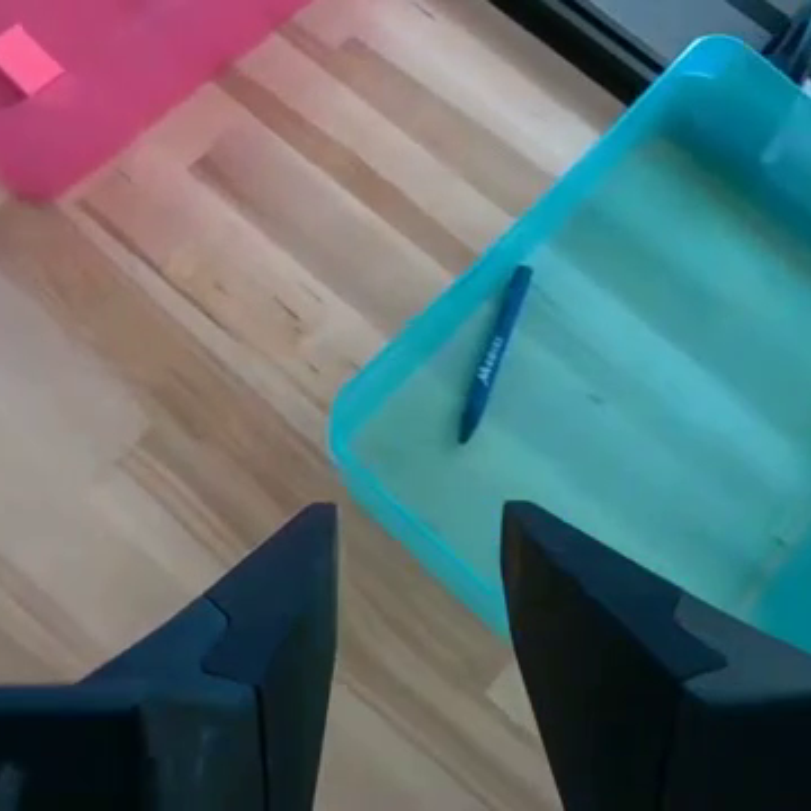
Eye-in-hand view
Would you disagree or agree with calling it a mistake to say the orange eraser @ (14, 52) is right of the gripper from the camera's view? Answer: Agree.
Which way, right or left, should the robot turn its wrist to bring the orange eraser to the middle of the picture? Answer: Left.
